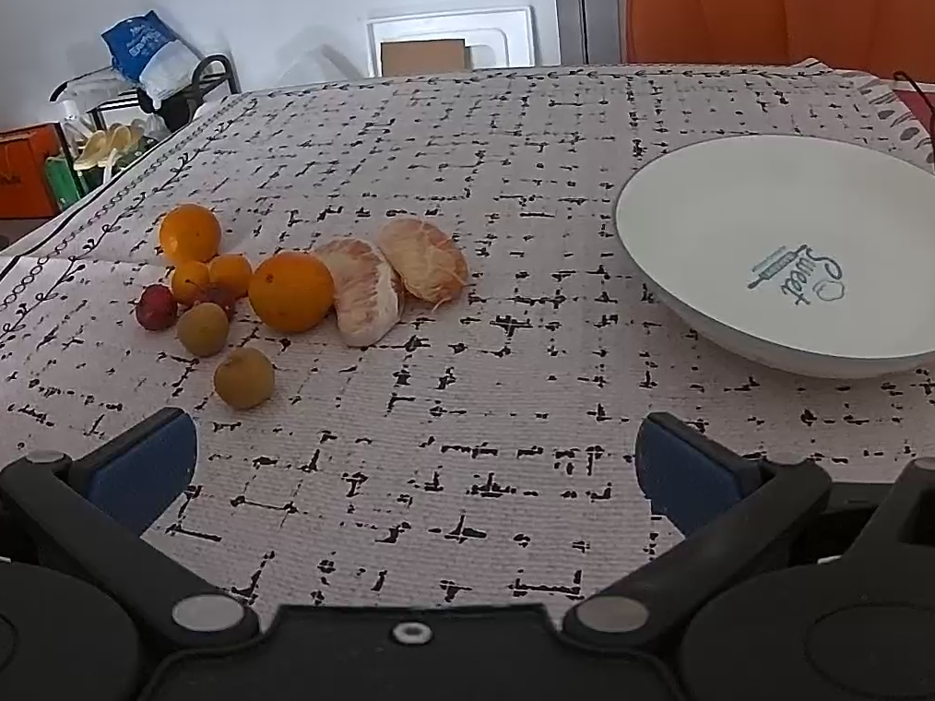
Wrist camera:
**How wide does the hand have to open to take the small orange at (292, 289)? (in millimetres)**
42 mm wide.

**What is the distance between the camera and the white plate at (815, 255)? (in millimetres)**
Somewhere near 322 mm.

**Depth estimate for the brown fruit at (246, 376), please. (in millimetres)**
297 mm, roughly.

